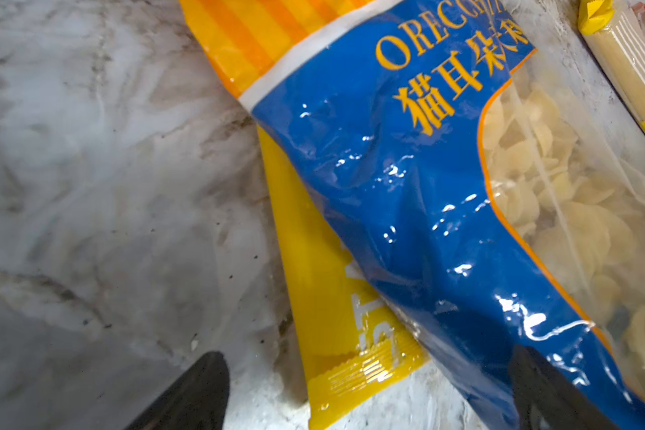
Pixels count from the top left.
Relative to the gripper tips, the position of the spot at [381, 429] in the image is lower.
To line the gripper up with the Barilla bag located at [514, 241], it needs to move 4 centimeters to the right.
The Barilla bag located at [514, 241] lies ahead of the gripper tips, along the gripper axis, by 2 centimeters.
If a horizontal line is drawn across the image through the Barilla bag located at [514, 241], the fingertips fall below it.
